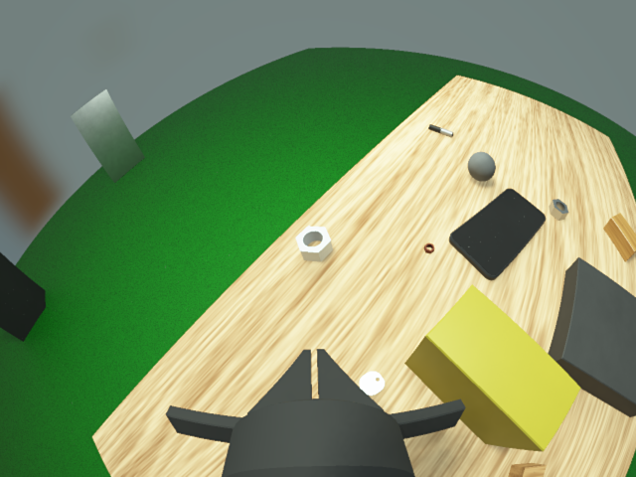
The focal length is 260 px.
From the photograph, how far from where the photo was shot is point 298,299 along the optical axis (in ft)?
0.774

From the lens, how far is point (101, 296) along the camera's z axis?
4.056 feet

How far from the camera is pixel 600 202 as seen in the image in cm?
22.4

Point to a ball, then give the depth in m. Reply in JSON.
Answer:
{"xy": [481, 166], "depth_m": 0.265}

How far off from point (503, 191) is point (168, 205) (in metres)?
1.961

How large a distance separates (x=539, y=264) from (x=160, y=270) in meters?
1.585

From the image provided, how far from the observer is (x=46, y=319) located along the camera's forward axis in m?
1.188

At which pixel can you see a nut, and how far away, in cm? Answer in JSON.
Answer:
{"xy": [313, 237], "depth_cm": 27.1}

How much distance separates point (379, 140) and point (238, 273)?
128.9 centimetres

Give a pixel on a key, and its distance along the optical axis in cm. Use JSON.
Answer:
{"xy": [371, 383], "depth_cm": 17.5}

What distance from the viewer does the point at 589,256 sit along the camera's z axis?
0.610 feet

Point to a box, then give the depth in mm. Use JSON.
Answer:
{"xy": [494, 375], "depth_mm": 95}

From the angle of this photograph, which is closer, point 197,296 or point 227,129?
point 197,296

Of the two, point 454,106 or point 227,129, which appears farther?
point 227,129

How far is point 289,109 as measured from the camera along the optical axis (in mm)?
2311

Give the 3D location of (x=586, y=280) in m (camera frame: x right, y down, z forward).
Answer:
(0.264, 0.041, 0.148)

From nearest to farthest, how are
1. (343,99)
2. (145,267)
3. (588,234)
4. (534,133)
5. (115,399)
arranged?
(588,234) < (534,133) < (115,399) < (145,267) < (343,99)

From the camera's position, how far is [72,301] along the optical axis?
125.7 cm

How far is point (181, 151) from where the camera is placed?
2239 millimetres

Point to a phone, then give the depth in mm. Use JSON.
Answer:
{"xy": [498, 233], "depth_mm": 229}

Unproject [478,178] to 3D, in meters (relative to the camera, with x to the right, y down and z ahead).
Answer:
(0.206, -0.077, 0.278)

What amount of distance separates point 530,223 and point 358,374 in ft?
0.835

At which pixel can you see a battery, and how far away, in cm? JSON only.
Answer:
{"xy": [440, 130], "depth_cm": 36.6}
